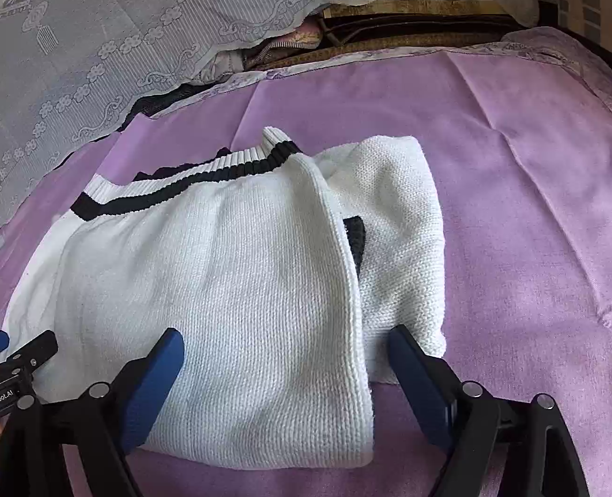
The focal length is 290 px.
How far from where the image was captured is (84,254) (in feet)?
0.537

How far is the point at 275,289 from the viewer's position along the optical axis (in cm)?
12.6

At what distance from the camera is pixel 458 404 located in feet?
0.215

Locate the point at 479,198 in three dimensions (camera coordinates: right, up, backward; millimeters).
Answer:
(106, 31, -153)

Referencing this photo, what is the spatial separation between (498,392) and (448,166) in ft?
0.491

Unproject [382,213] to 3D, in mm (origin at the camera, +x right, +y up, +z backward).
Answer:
(42, 19, -157)

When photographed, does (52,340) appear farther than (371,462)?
Yes

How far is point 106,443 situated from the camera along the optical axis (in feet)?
0.145

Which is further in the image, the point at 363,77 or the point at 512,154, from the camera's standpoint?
the point at 363,77

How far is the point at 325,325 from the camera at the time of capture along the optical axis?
0.107 m

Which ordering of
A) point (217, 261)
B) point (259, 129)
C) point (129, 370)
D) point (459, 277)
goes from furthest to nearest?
1. point (259, 129)
2. point (217, 261)
3. point (459, 277)
4. point (129, 370)

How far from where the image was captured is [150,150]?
35.6 cm

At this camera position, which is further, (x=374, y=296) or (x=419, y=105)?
(x=419, y=105)

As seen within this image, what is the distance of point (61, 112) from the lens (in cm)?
46.3

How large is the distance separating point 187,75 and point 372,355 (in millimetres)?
624

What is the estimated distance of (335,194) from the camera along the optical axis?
0.182m

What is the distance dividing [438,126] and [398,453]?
238 mm

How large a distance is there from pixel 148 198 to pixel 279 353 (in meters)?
0.205

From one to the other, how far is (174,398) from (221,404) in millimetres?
22

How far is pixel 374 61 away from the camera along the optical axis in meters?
0.313

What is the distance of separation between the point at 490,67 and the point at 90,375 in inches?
18.94

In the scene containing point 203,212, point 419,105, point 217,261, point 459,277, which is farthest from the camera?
point 419,105

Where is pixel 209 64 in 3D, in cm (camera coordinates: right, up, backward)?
(-19.2, 38.1, -48.6)
